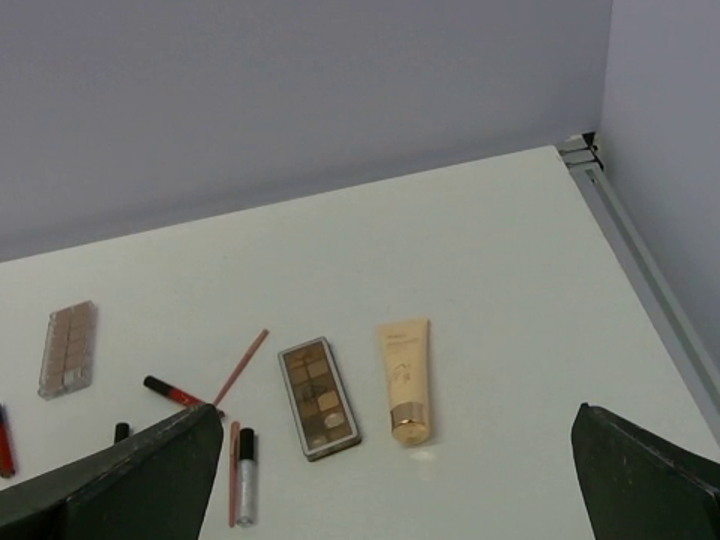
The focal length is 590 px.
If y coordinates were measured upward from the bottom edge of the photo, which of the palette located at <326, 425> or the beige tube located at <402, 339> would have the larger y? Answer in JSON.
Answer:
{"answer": "the beige tube"}
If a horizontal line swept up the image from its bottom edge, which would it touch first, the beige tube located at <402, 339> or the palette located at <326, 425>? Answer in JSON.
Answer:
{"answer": "the palette"}
